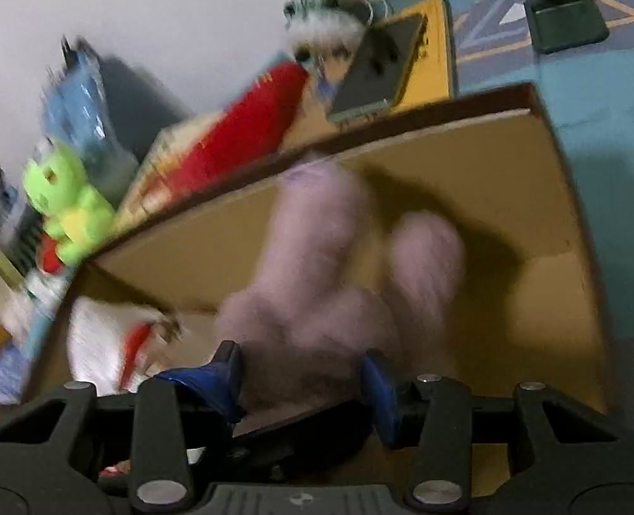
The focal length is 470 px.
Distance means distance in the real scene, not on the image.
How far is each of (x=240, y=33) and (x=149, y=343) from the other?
483mm

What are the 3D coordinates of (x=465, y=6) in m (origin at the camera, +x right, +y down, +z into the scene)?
(0.165, -0.273, 0.443)

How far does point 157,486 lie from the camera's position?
0.06 m

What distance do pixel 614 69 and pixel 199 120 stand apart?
0.51 m

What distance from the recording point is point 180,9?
55.7cm

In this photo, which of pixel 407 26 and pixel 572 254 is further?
pixel 407 26

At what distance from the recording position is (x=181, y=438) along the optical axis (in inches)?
2.96

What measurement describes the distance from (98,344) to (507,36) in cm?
41.2

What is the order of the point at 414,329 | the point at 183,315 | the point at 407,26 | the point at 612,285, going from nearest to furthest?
the point at 414,329 → the point at 612,285 → the point at 183,315 → the point at 407,26

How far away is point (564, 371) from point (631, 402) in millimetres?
37

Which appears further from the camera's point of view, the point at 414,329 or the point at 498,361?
the point at 498,361

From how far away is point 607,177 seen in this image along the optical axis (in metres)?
0.23

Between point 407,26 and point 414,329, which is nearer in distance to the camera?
point 414,329

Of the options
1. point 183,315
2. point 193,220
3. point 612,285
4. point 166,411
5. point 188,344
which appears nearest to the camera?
point 166,411

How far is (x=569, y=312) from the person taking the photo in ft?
0.68

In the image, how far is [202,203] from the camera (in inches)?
10.63

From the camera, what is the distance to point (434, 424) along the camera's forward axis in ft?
0.27

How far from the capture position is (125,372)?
0.23 m

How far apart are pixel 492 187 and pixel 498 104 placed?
1.70 inches

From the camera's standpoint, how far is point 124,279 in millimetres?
319

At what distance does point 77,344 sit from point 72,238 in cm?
42.0

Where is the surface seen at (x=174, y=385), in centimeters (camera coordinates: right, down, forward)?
(-3.1, 2.8, 9.6)

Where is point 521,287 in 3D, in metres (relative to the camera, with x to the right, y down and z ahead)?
(0.107, 0.016, 0.230)
